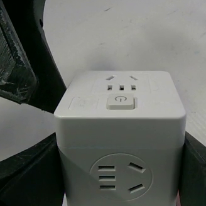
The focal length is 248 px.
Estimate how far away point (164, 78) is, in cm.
13.9
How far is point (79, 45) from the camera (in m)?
0.342
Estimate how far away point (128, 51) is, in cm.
30.3
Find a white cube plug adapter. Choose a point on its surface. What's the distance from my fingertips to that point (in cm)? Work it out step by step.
Where the fingertips would meet: at (122, 133), depth ≈ 14.9 cm
White cube plug adapter: at (119, 141), depth ≈ 10.7 cm
Ahead = object depth − fingertip depth = 10.7 − 14.9 = -4.2 cm
Right of the fingertips ≈ 0.0 cm
Down from the fingertips ≈ -0.2 cm
Distance = √(ahead² + right² + down²) = √((-4.2)² + 0.0² + (-0.2)²) = 4.2 cm
